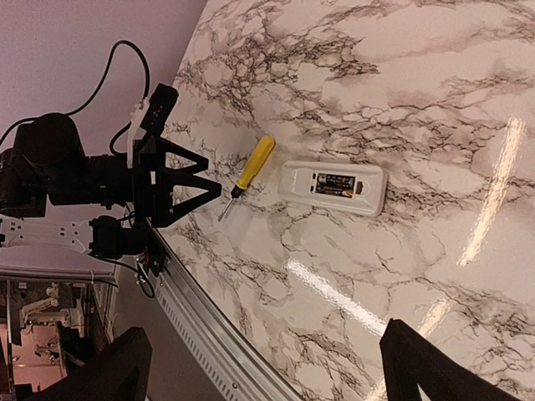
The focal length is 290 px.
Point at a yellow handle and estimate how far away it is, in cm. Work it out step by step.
Location: (266, 144)
Edges: (240, 187), (270, 138)
Apparent size = √((270 − 240)² + (187 − 138)²) = 57 px
Real size ≈ 8.1 cm
Distance from the camera = focal length × real size ÷ apparent size = 290 × 8.1 ÷ 57 = 41.2 cm
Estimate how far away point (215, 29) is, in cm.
56.3
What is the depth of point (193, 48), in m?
0.625
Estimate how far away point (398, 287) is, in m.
0.243
